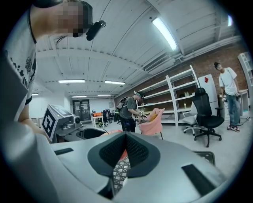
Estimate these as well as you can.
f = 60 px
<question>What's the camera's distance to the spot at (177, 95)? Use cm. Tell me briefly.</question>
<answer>From the lens, the spot at (177, 95) is about 201.8 centimetres away.</answer>
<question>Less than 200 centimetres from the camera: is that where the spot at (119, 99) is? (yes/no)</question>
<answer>No.</answer>
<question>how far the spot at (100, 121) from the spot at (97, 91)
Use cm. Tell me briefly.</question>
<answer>The spot at (100, 121) and the spot at (97, 91) are 235.9 centimetres apart.</answer>
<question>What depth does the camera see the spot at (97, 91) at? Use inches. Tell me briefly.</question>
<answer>The spot at (97, 91) appears at a camera distance of 175.8 inches.</answer>
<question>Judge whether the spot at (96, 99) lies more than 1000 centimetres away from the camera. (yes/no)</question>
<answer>No.</answer>
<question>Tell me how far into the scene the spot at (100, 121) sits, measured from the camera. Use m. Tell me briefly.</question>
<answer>The camera is separated from the spot at (100, 121) by 3.750 metres.</answer>
